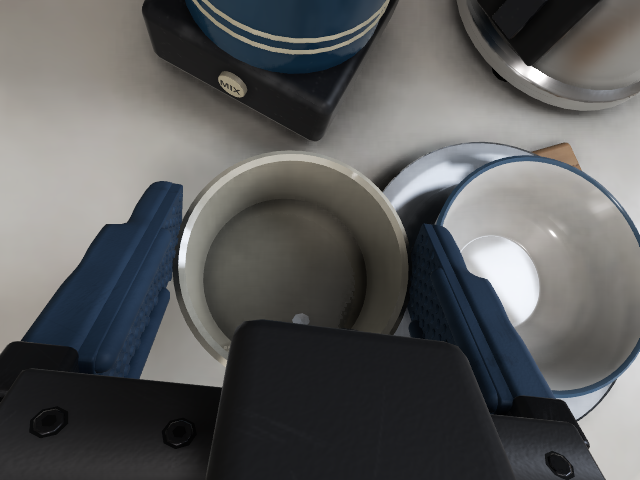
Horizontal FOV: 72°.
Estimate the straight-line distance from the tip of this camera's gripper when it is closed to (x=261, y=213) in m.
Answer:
0.040

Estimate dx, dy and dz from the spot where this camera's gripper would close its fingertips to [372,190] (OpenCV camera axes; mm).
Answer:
(27, -17, 5)

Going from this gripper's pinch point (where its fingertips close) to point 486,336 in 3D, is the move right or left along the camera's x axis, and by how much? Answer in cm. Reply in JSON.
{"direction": "right", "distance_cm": 4.9}

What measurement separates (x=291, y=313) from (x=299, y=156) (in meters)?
0.066

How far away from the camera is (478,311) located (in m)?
0.118

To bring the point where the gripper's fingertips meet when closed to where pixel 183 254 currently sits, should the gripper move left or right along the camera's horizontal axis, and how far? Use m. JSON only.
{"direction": "left", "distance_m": 0.039}

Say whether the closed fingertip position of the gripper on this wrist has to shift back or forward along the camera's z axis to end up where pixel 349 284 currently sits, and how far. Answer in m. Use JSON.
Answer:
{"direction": "forward", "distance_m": 0.033}

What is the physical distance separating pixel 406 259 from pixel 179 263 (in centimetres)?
7.9

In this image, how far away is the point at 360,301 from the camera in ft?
0.625

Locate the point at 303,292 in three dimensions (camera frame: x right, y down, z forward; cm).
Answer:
(-0.7, 2.2, 18.7)

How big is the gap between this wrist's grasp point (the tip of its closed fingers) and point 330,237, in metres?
0.038

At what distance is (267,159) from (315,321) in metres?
0.071

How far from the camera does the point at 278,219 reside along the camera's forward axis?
192 mm

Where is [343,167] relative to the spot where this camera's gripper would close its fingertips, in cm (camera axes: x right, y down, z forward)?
(1.6, -2.6, 0.4)

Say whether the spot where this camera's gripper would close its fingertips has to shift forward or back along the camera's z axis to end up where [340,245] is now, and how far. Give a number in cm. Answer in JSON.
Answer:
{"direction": "forward", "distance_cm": 3.6}

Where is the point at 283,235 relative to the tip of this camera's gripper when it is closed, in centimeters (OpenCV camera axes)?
(-0.9, -0.1, 3.3)

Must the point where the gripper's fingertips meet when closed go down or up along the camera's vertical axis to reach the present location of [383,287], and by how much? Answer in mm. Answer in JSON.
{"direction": "down", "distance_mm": 20}

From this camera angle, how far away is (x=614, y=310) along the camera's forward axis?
0.892 feet

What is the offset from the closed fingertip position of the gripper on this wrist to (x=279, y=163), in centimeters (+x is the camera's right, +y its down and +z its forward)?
(-0.8, -2.7, 0.4)

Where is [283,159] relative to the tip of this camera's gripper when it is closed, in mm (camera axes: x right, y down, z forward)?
(-6, -28, 2)
